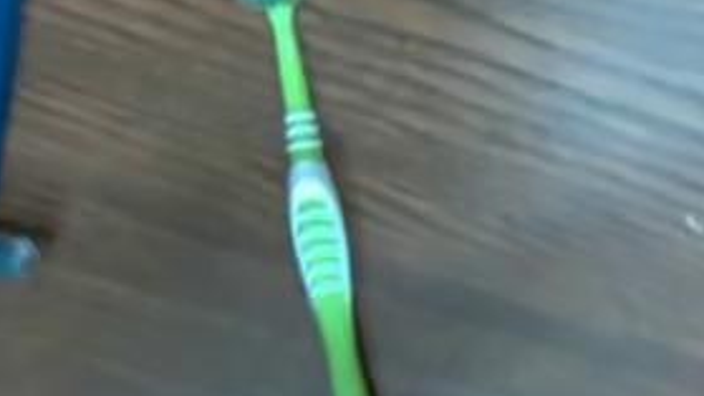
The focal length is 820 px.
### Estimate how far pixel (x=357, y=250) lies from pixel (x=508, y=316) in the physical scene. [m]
It's about 0.044 meters.

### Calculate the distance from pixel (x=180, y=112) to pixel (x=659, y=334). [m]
Somewhere around 0.139 meters.

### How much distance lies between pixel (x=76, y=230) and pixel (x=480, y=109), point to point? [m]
Around 0.110 meters, point to point.

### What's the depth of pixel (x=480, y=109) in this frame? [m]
That's 0.210 meters.

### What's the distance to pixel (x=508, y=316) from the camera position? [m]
0.217 meters.

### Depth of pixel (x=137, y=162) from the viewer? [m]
Depth: 0.225 meters.

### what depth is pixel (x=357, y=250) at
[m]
That's 0.220 meters.

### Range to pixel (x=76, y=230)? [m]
The depth is 0.230 meters.

